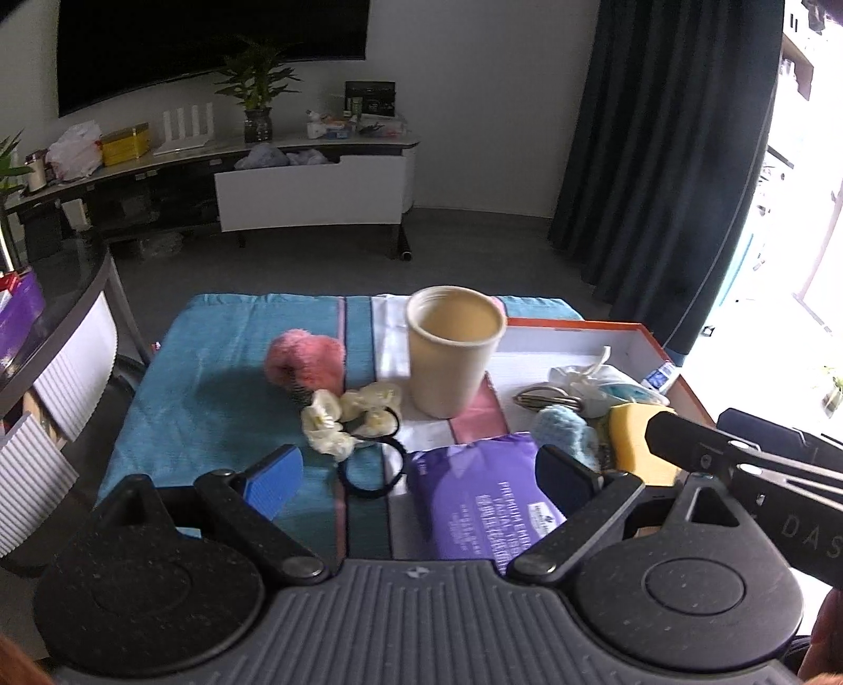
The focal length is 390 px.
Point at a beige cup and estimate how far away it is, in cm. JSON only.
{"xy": [453, 348], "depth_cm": 30.8}
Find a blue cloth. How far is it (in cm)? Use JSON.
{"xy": [226, 369], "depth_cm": 40.5}
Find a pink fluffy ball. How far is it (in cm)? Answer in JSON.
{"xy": [303, 359], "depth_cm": 33.9}
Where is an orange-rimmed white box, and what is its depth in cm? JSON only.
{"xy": [590, 327], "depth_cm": 45.6}
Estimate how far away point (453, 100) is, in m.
1.327
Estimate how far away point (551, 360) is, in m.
0.456
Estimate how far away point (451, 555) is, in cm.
20.9
